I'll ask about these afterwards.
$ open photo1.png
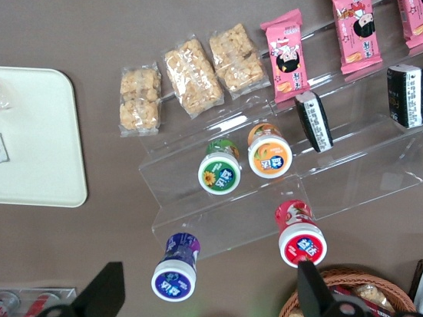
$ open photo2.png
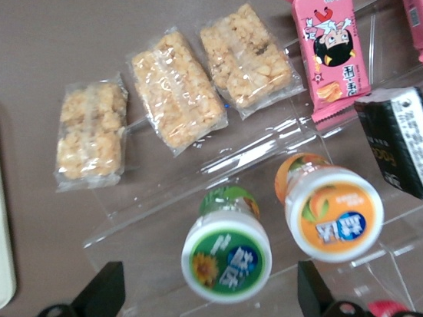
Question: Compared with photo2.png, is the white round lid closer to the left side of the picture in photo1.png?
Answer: yes

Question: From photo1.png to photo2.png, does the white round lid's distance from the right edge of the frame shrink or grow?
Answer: shrink

